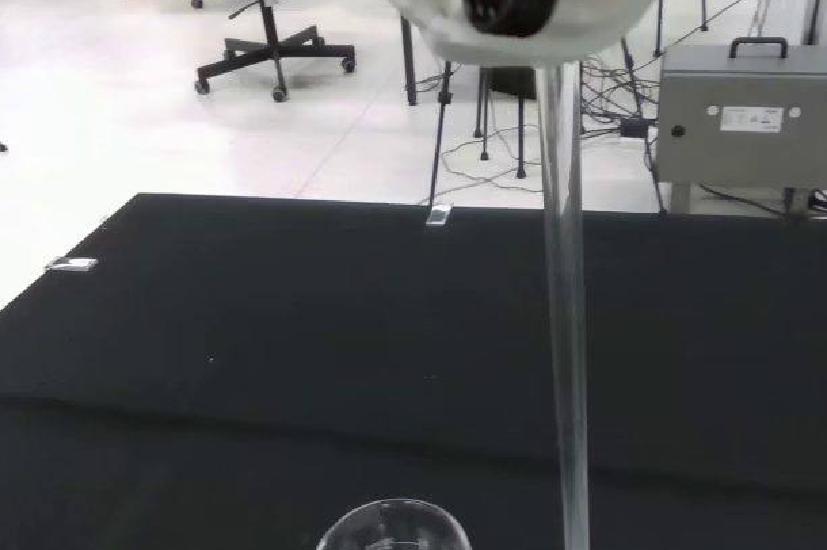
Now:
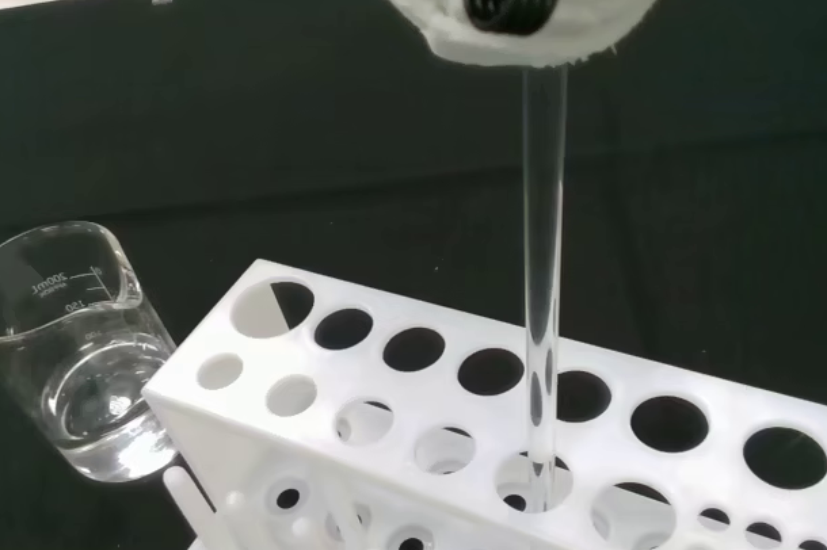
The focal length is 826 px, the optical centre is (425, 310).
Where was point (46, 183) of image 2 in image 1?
[330, 392]
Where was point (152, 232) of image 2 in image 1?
[426, 469]
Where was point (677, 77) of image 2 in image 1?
out of view
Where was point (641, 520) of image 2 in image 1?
out of view
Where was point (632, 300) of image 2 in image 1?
out of view
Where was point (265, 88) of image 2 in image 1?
[531, 337]
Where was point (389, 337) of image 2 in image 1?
out of view
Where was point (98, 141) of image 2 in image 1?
[377, 358]
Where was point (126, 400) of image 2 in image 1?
out of view
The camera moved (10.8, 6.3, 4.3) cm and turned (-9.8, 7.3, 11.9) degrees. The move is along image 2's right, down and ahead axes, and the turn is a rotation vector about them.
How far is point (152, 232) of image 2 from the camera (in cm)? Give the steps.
Same point in image 1: (426, 469)
Lens distortion: small
Without the rotation = (426, 469) rotated by (9.8, -7.3, -11.9) degrees = (340, 334)
Shift in x = 340 - 152 = 188 px
Pixels from centre = 340 - 425 = -85 px
Depth = (focal length * move right - pixels from centre * move ahead) / shift = (826 * 10.8 - (-85) * 4.3) / 188 = (8920.8 - (-365.5)) / 188 = 9286.3 / 188 = 49.4 cm
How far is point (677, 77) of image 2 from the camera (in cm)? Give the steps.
Same point in image 1: out of view, so can't triangulate
Depth ≈ 52.8 cm
